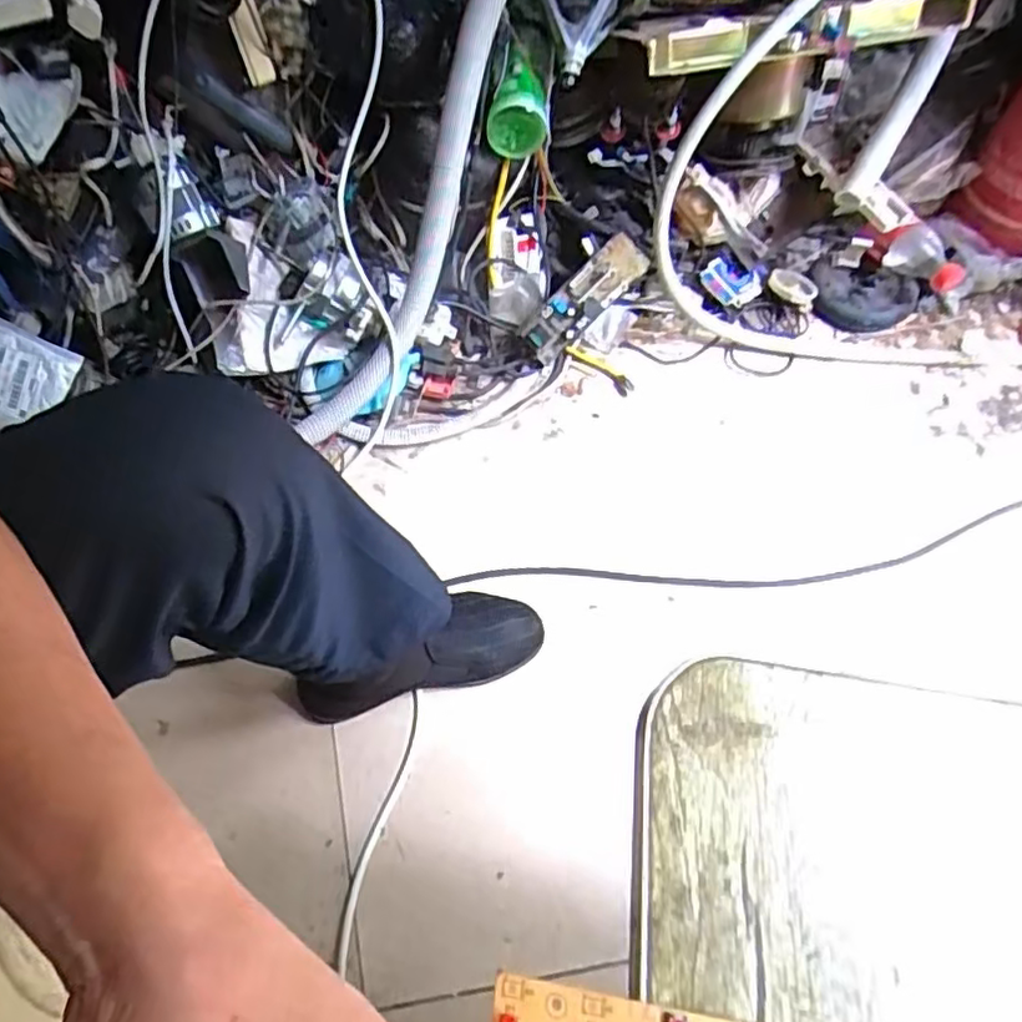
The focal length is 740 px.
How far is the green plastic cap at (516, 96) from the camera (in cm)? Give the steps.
Opposite edges: (526, 57), (494, 153)
Actual size ≈ 11.4 cm
Size in the image = √((526 - 494)² + (153 - 57)²) = 101 px
Depth = focal length × actual size / size in the image = 740 × 11.4 / 101 = 83.5 cm
